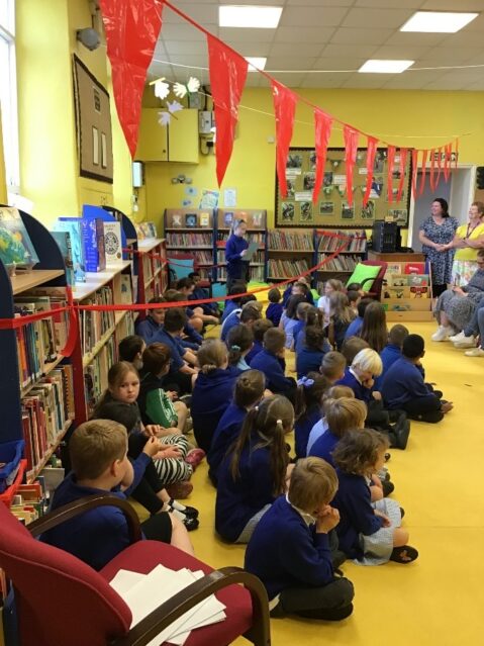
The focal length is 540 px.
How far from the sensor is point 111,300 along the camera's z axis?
12.8ft

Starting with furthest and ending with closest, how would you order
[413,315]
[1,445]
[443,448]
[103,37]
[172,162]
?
[172,162] > [413,315] > [103,37] > [443,448] > [1,445]

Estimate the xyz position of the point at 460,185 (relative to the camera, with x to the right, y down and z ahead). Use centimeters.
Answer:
(396, -249, 983)

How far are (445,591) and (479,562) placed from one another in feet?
0.98

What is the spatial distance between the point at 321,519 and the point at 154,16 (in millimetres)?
2019

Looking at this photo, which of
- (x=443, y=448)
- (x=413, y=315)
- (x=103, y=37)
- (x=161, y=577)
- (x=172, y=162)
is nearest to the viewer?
(x=161, y=577)

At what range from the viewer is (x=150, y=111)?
8586 millimetres

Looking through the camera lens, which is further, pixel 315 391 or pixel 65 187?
pixel 65 187

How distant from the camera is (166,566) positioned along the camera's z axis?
1627 millimetres

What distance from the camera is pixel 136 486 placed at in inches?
95.3

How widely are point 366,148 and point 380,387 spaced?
246 inches

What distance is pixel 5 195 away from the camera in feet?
10.2

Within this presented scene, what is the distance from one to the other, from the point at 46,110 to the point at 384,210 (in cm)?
653

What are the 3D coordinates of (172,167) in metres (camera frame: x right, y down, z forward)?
(-1.17, -2.60, 9.06)

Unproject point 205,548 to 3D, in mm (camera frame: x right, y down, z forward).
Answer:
(-166, 1028, 2473)

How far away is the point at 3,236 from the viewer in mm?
2305

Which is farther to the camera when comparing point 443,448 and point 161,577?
point 443,448

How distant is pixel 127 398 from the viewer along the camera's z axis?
2.86 meters

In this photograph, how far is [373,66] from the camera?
7.54 meters

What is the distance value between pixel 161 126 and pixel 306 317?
5334 millimetres

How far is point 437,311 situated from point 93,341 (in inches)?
194

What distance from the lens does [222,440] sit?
111 inches

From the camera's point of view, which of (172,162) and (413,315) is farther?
(172,162)
